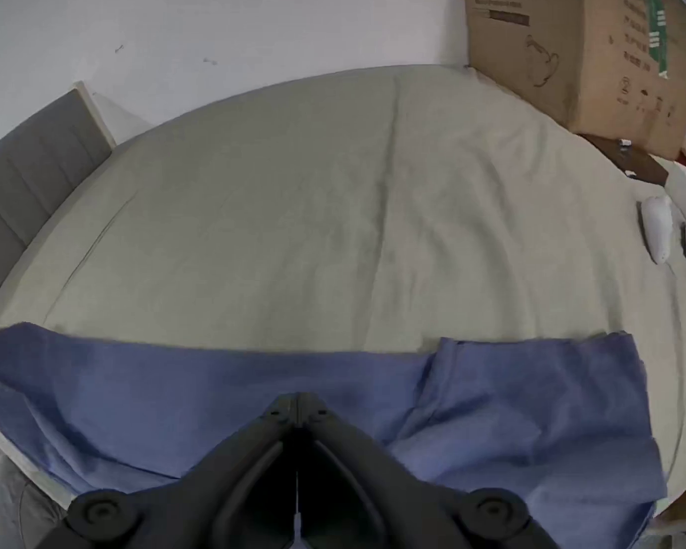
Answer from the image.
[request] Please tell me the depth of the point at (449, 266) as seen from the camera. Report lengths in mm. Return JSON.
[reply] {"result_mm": 241}
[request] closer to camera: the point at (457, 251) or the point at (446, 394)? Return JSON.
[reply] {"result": "point at (446, 394)"}
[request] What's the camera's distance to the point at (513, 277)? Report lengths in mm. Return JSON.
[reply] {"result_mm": 225}
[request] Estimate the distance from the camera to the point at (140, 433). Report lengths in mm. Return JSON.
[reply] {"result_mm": 162}
